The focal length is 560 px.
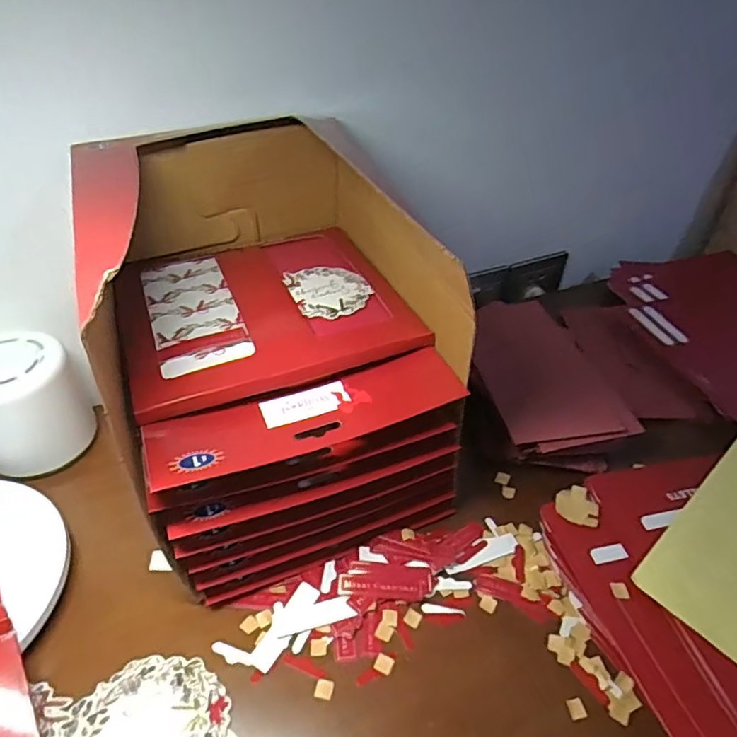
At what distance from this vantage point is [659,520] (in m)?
0.402

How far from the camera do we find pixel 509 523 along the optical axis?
43.0 cm

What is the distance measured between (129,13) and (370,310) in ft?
1.610

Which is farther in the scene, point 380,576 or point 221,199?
point 221,199

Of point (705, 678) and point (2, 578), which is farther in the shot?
point (2, 578)

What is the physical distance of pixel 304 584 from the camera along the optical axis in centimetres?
38.3

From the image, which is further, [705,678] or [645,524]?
[645,524]

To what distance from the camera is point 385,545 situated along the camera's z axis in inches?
15.93

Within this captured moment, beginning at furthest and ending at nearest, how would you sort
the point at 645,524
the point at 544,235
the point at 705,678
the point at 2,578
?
1. the point at 544,235
2. the point at 645,524
3. the point at 2,578
4. the point at 705,678

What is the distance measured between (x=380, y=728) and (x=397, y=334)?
0.238 meters

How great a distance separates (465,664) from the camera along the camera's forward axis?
0.353m

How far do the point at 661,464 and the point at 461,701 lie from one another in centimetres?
28.6

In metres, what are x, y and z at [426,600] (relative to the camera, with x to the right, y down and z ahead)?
(0.040, 0.160, 0.382)

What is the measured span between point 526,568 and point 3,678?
328 mm

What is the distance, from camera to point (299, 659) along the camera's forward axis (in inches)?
13.83

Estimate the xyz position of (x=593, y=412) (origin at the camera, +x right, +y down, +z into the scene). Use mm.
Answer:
(182, 36, 450)

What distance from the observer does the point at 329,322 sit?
0.377 meters

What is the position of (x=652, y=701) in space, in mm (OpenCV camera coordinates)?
(161, 189, 315)

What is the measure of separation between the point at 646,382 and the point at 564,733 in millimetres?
346

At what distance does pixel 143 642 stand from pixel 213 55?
0.633 meters

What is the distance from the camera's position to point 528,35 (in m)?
0.668

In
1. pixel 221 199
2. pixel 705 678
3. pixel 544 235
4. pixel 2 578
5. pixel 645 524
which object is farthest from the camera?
pixel 544 235

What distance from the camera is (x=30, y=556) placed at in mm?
374
